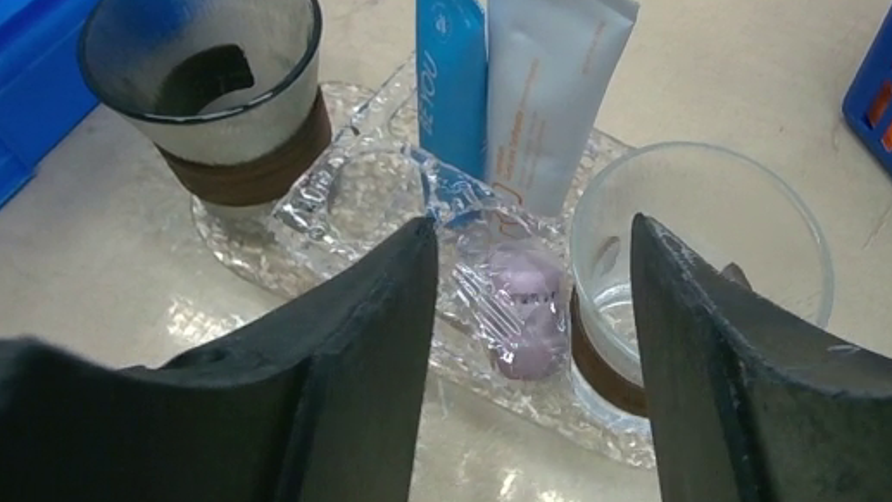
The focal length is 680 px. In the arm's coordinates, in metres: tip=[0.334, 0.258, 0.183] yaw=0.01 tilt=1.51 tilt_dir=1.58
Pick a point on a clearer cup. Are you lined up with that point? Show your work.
Clearer cup: at (706, 235)
Where the gripper would land if it went straight down: (507, 428)
Error right in the image ≈ 0.072 m
Error up in the image ≈ 0.052 m
Image right, in the arm's axes = (cos(yaw), sin(yaw)) = (cos(0.01), sin(0.01)) = (1.000, 0.010)
Image up, in the arm's axes = (-sin(yaw), cos(yaw)) = (-0.010, 1.000)
Move = error right × image right + error up × image up = 0.072 × (1.000, 0.010) + 0.052 × (-0.010, 1.000) = (0.071, 0.053) m
New position = tip + move = (0.334, 0.258) + (0.071, 0.053) = (0.405, 0.311) m
Distance to move = √(0.071² + 0.053²) = 0.089 m
Lined up (within 0.02 m)? 0.089 ≥ 0.02, so no
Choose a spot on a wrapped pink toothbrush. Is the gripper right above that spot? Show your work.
Wrapped pink toothbrush: at (528, 295)
Where the gripper would land if it went straight down: (507, 428)
Error right in the image ≈ 0.003 m
Error up in the image ≈ 0.024 m
Image right, in the arm's axes = (cos(yaw), sin(yaw)) = (cos(0.01), sin(0.01)) = (1.000, 0.010)
Image up, in the arm's axes = (-sin(yaw), cos(yaw)) = (-0.010, 1.000)
Move = error right × image right + error up × image up = 0.003 × (1.000, 0.010) + 0.024 × (-0.010, 1.000) = (0.003, 0.024) m
New position = tip + move = (0.334, 0.258) + (0.003, 0.024) = (0.337, 0.282) m
Distance to move = √(0.003² + 0.024²) = 0.024 m
Lined up (within 0.02 m)? 0.024 ≥ 0.02, so no
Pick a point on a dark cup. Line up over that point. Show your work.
Dark cup: at (206, 62)
Where the gripper would land if it went straight down: (507, 428)
Error right in the image ≈ -0.137 m
Error up in the image ≈ 0.128 m
Image right, in the arm's axes = (cos(yaw), sin(yaw)) = (cos(0.01), sin(0.01)) = (1.000, 0.010)
Image up, in the arm's axes = (-sin(yaw), cos(yaw)) = (-0.010, 1.000)
Move = error right × image right + error up × image up = -0.137 × (1.000, 0.010) + 0.128 × (-0.010, 1.000) = (-0.138, 0.127) m
New position = tip + move = (0.334, 0.258) + (-0.138, 0.127) = (0.196, 0.385) m
Distance to move = √((-0.138)² + 0.127²) = 0.188 m
Already lined up (within 0.02 m)? 0.188 ≥ 0.02, so no
